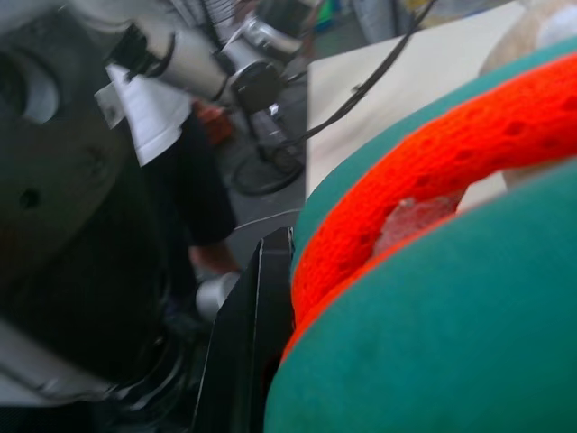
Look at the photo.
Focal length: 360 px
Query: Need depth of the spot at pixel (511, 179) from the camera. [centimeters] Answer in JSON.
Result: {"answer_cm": 6.0}
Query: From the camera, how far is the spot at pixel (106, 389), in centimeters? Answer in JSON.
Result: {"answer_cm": 23.8}
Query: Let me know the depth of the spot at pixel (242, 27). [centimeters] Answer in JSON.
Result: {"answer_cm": 39.6}
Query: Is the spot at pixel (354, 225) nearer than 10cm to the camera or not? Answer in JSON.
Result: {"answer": true}
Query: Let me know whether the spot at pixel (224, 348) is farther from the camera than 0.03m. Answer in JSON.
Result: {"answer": true}
